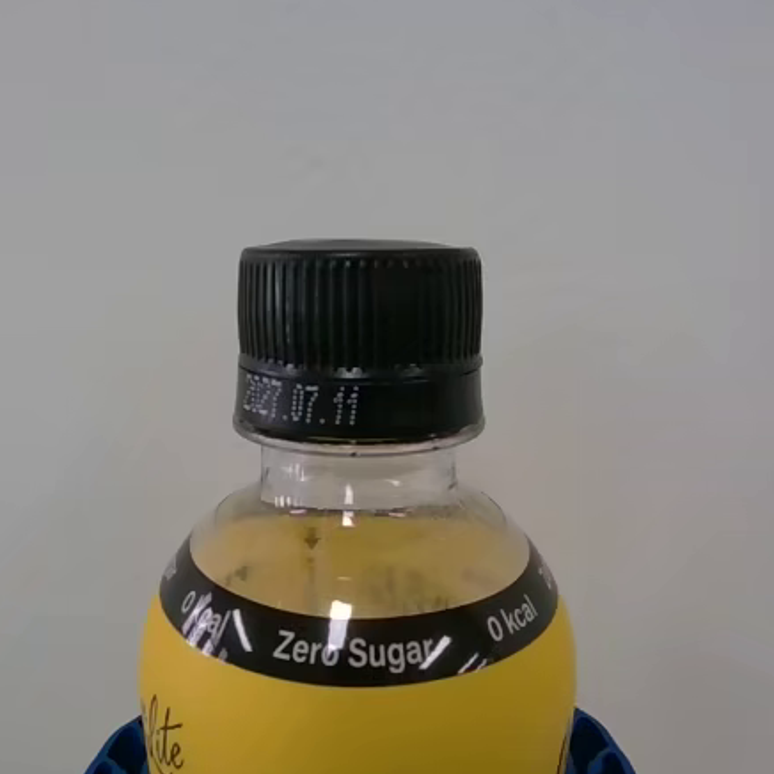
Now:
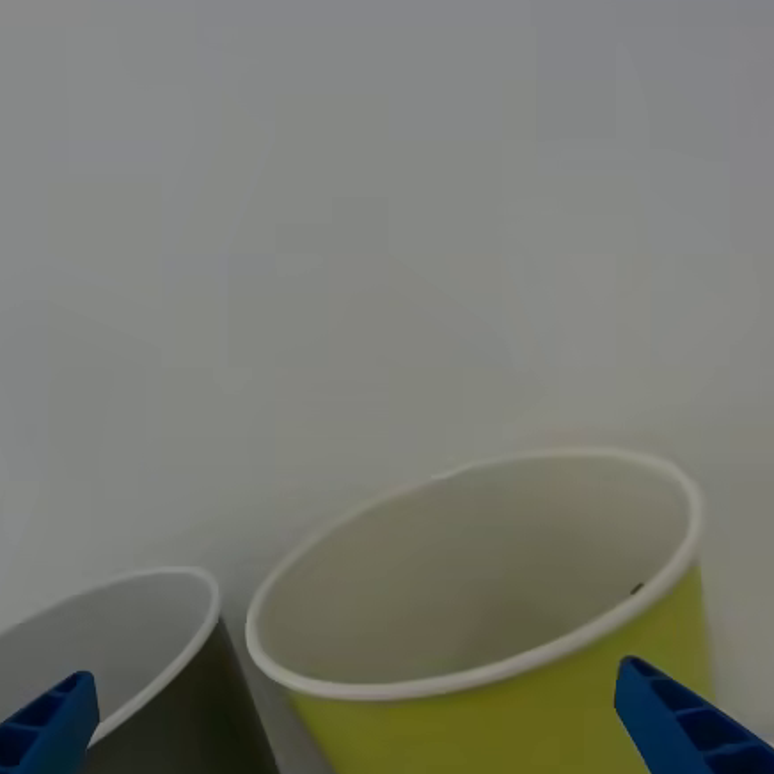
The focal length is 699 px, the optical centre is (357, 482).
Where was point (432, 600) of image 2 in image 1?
out of view
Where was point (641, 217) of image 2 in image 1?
out of view
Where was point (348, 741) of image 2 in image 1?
out of view
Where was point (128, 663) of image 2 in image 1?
out of view
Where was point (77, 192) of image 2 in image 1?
out of view
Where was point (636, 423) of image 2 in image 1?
out of view
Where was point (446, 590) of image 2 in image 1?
out of view
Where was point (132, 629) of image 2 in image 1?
out of view
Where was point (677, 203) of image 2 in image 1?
out of view
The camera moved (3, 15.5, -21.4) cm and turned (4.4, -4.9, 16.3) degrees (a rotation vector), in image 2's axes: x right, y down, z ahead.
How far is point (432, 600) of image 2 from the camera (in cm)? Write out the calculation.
Same point in image 1: out of view, so can't triangulate
Estimated depth ≈ 41.7 cm
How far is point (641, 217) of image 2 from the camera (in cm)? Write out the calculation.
Same point in image 1: out of view, so can't triangulate
Estimated depth ≈ 35.5 cm
